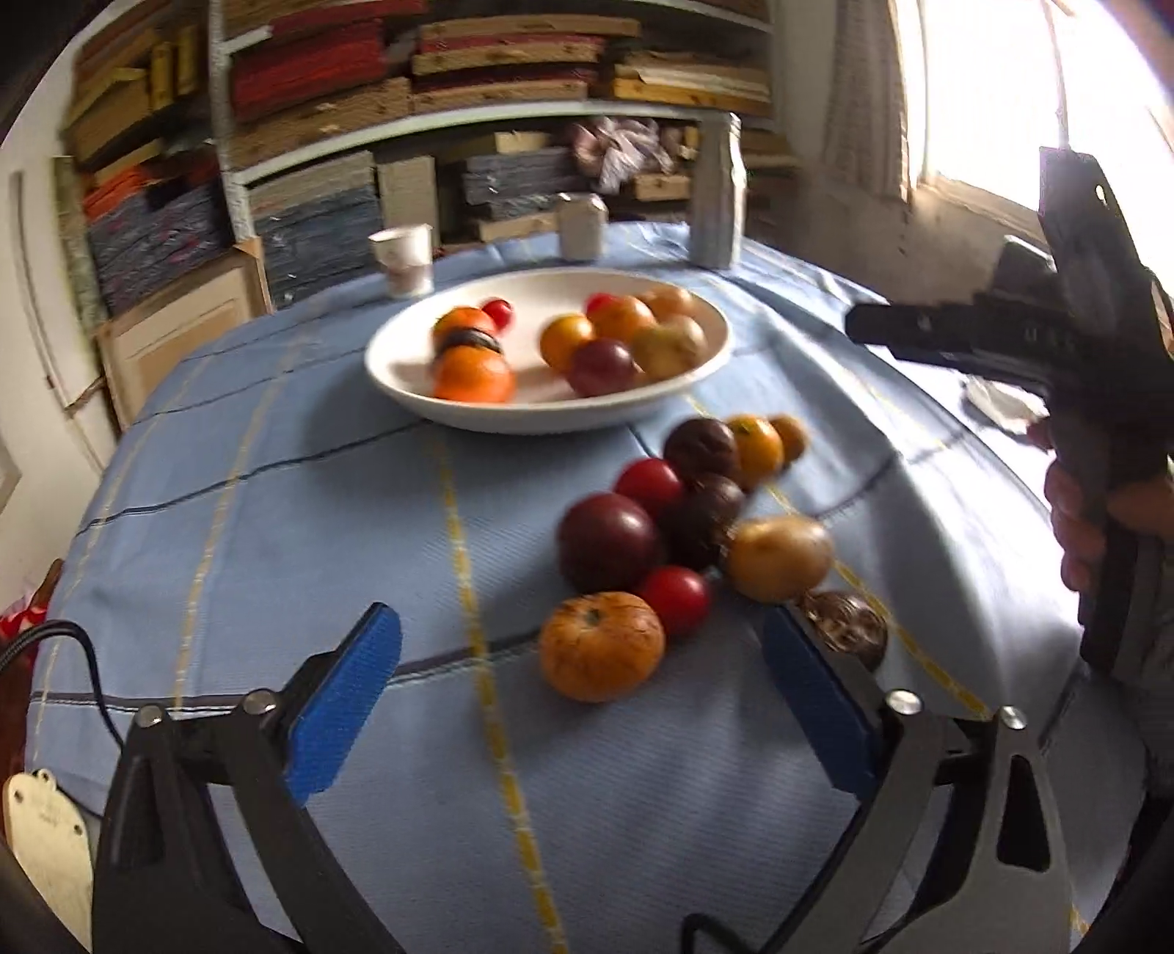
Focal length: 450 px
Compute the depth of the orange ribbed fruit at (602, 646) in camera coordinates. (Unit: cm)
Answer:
About 12.9cm.
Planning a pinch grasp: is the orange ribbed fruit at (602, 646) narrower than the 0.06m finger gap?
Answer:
Yes.
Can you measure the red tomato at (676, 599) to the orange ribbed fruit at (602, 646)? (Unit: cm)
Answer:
Just about 3.5cm.
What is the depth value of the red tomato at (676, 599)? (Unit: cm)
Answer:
15.0cm.
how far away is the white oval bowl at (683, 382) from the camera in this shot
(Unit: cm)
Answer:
That's 22.5cm.
